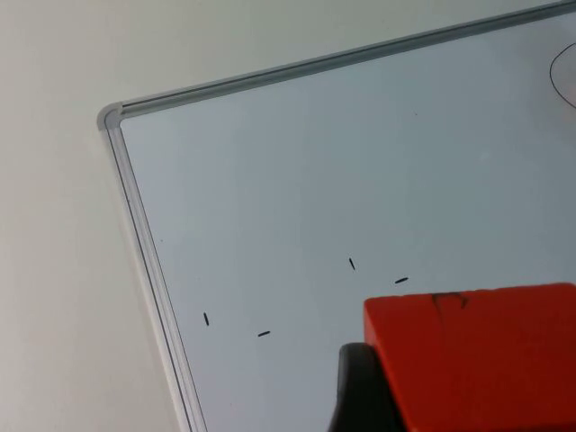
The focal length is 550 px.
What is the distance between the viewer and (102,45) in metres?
0.521

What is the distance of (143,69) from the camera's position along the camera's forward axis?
51.4 centimetres

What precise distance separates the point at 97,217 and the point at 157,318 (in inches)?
3.92

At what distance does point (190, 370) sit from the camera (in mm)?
405

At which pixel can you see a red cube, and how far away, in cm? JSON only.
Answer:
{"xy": [477, 360], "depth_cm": 10.3}

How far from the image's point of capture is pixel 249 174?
1.555 feet

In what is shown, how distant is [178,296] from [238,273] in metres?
0.049

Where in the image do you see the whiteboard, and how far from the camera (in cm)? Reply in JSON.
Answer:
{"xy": [315, 180], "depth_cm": 47.7}

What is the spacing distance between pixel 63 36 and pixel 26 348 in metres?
0.293

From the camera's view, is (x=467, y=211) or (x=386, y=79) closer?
(x=467, y=211)

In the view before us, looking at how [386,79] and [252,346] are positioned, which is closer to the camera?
[252,346]

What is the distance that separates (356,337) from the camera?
42.3 centimetres

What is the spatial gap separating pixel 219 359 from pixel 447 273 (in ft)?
0.642

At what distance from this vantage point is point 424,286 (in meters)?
0.445

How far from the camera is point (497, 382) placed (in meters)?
0.099

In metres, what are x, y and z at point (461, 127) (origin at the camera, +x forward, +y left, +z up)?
(0.514, -0.158, 0.092)

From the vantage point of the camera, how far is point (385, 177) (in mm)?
484

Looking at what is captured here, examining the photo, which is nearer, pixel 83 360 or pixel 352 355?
pixel 352 355

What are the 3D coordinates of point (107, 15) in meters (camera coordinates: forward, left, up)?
(0.537, 0.177, 0.203)
